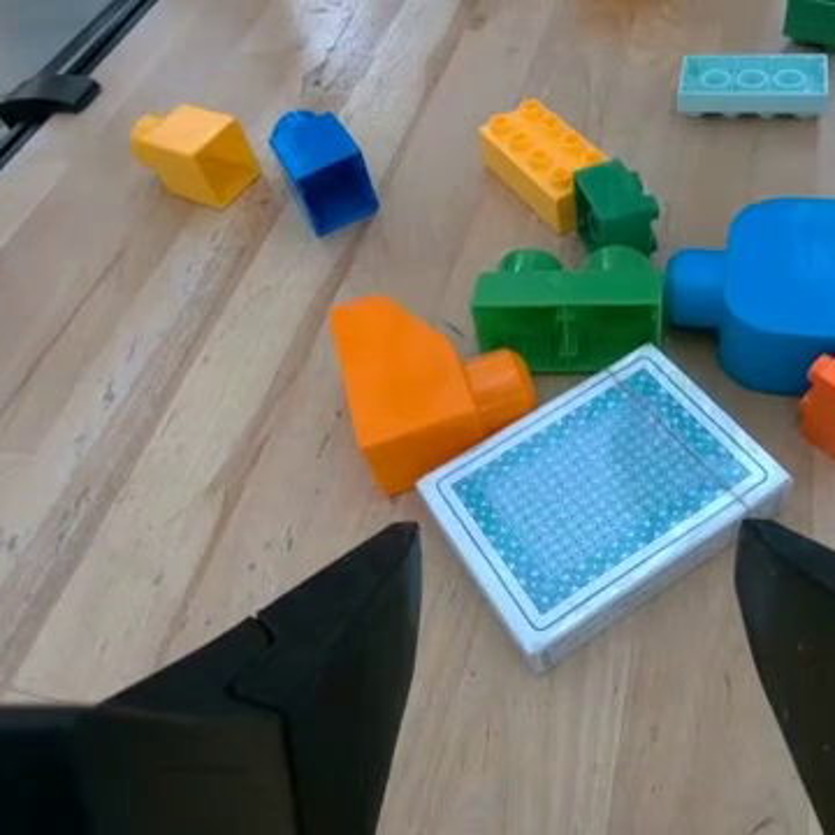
Q1. Is the horizontal gap from the blue-patterned printed block at x=736, y=84 to the left edge bigger than half the image width? Answer in JSON.
A1. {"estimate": "yes"}

Q2. If the gripper closed right now aiming at the blue-patterned printed block at x=736, y=84, on which side of the blue-patterned printed block at x=736, y=84, from the camera's view, would the gripper close, right or left? Answer in JSON.
A2. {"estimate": "left"}

